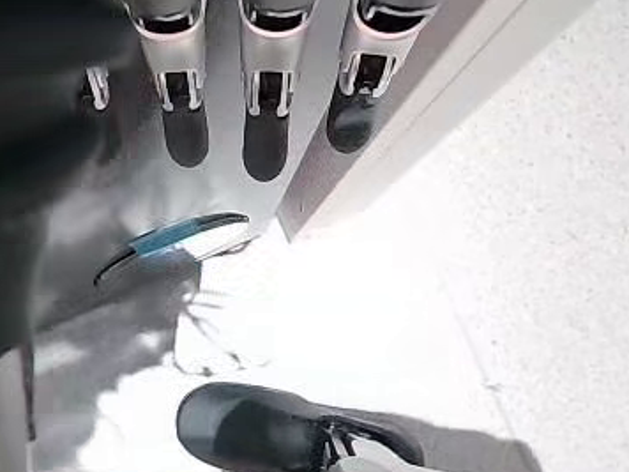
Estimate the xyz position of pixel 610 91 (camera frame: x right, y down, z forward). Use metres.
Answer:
(0.271, -0.133, 0.619)

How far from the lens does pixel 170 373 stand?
47.7 cm

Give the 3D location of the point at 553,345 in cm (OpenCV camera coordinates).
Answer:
(21.0, 10.1, 55.2)

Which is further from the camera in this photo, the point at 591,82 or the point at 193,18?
the point at 591,82

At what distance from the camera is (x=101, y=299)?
0.46 m

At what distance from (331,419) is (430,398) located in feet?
0.33

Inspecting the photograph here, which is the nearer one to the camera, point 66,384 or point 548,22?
point 548,22

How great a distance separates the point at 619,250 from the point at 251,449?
38.4 centimetres

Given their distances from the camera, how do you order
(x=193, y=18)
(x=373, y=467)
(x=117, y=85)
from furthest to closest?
(x=373, y=467) > (x=117, y=85) > (x=193, y=18)

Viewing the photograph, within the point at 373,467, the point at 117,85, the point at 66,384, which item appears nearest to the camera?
the point at 117,85

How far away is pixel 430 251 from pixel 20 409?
0.49m

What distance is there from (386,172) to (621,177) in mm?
309

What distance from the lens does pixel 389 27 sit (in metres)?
0.13

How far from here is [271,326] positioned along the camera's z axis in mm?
511

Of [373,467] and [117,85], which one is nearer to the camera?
[117,85]

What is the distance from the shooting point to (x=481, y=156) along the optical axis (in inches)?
22.86

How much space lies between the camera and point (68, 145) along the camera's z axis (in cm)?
6.4

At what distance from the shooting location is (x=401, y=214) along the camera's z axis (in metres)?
0.56

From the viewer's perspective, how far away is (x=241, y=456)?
45.6 cm

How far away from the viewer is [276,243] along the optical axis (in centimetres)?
53.2

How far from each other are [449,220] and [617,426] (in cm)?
23.2

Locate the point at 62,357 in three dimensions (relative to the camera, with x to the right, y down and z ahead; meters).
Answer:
(-0.221, 0.107, 0.456)

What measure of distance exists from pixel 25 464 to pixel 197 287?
412mm
